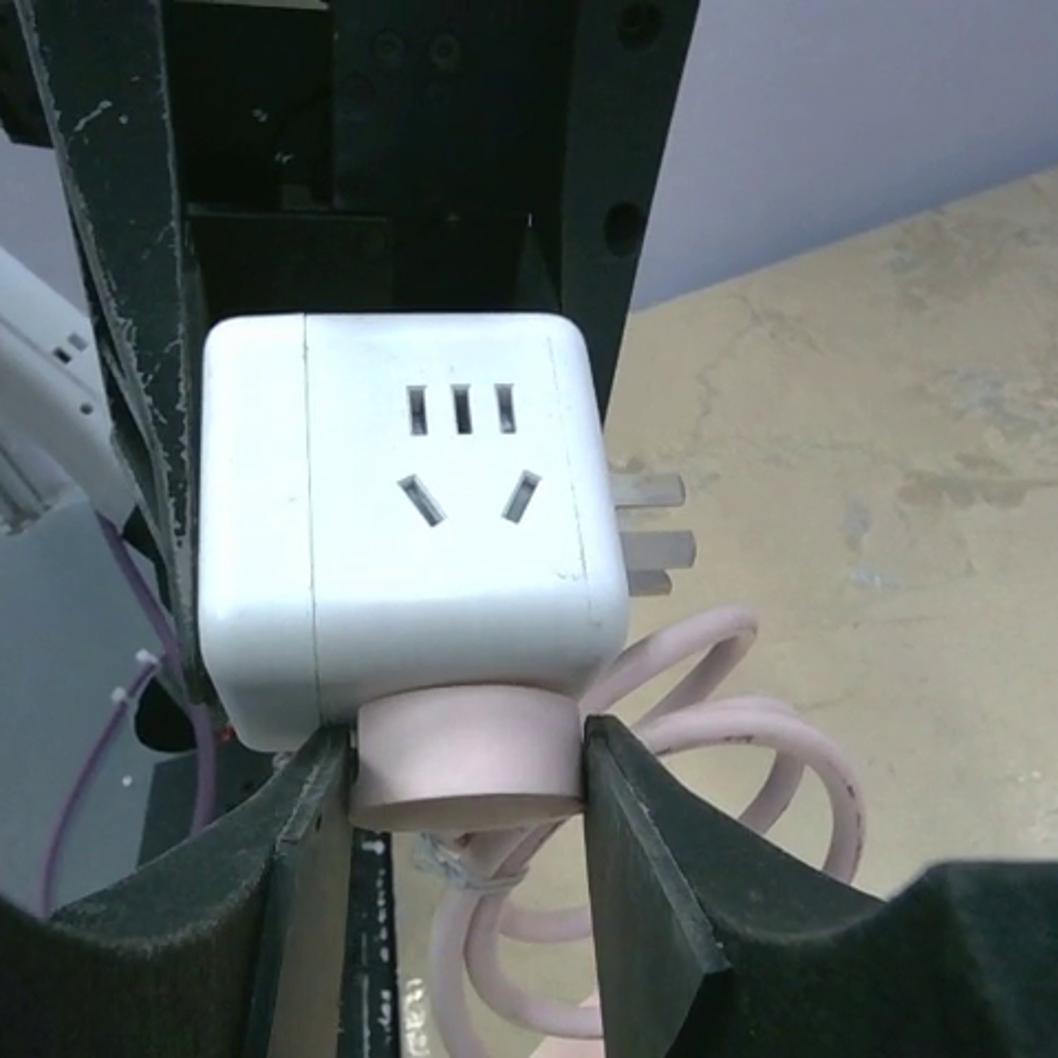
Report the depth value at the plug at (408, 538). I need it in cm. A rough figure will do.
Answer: 13 centimetres.
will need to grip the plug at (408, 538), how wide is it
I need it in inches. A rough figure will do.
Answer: 2 inches.
